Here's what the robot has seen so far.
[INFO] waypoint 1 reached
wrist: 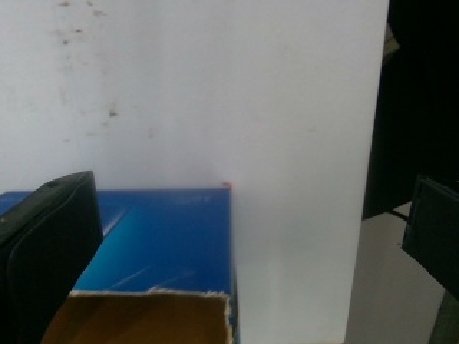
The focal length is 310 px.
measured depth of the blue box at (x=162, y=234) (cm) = 23.9
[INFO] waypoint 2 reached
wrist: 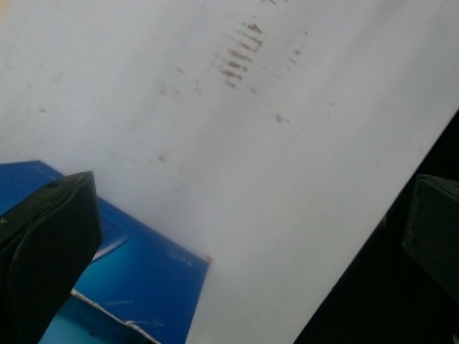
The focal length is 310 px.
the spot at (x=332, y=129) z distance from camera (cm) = 35.5
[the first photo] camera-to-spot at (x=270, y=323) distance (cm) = 38.9
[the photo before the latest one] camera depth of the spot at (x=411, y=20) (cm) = 46.8
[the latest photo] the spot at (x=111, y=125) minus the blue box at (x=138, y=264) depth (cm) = 7.4
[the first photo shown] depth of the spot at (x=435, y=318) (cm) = 124.6
